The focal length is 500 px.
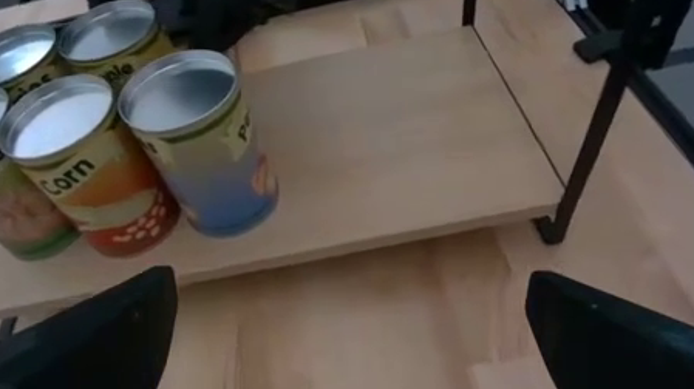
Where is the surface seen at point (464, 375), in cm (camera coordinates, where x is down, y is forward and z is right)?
(10.6, 29.3, 6.8)

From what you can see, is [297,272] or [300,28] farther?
[300,28]

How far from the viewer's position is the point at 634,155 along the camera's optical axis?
0.38m

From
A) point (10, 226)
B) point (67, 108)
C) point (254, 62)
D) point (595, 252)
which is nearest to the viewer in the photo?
point (67, 108)

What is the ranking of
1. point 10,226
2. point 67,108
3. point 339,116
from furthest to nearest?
point 339,116
point 10,226
point 67,108

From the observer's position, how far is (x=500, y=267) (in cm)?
33.5

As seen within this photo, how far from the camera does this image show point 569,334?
0.10 metres

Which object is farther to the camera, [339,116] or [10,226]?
[339,116]

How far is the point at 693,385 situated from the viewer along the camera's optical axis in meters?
0.07

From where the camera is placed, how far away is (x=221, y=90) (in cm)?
27.0

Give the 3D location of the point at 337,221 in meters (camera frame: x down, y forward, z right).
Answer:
(0.017, 0.320, -0.006)

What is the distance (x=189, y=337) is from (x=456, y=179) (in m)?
0.21

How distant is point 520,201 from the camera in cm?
31.2

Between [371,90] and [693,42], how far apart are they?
1798 mm

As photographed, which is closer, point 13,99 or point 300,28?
point 13,99

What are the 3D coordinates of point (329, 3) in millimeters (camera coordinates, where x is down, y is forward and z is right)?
(-216, 573, -20)

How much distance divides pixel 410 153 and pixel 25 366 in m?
0.31

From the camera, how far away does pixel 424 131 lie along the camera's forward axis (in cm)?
36.0

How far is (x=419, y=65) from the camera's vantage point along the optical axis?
0.41 m

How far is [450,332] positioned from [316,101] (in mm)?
202

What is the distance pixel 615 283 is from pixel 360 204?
6.56 inches

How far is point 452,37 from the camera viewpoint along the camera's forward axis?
0.42 m

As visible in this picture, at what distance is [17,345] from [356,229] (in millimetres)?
256
